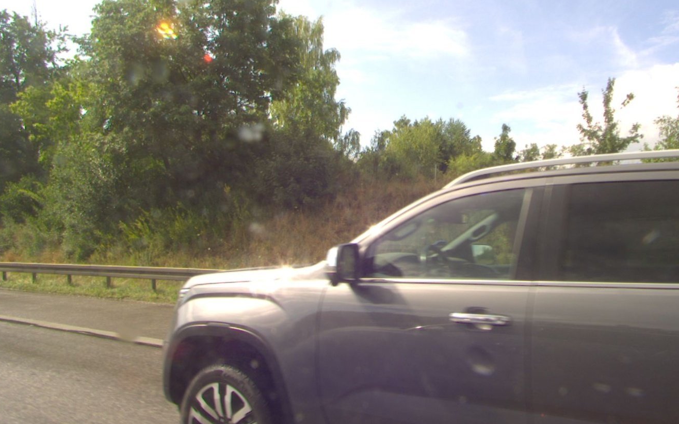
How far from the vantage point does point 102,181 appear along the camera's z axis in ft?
73.0

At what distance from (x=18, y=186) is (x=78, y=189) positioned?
8.08m

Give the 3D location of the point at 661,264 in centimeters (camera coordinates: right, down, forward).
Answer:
(117, 18, 176)

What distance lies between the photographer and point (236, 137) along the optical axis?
22646 millimetres

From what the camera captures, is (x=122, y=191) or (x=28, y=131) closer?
(x=122, y=191)

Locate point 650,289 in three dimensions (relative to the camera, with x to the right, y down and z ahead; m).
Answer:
(1.18, 0.28, 1.83)

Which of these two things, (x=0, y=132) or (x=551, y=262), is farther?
(x=0, y=132)

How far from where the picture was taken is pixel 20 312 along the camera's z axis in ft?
35.4

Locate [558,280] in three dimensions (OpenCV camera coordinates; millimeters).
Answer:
(912, 274, 2039)

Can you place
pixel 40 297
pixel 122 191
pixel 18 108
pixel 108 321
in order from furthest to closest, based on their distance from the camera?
pixel 18 108
pixel 122 191
pixel 40 297
pixel 108 321

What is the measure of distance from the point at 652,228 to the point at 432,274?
1.31m

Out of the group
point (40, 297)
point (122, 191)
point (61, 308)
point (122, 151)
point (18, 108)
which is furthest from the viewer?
point (18, 108)

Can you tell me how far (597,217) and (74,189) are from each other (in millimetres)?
22674

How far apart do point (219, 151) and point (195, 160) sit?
92.3 inches

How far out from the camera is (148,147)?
822 inches

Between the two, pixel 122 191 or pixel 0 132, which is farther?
pixel 0 132

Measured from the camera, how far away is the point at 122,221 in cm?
1968

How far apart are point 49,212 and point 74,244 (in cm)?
355

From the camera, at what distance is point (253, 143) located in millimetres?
22750

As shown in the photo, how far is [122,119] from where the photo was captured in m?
22.1

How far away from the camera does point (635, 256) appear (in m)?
1.88

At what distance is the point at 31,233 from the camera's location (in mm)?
25098

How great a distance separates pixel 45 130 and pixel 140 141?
11.8 m
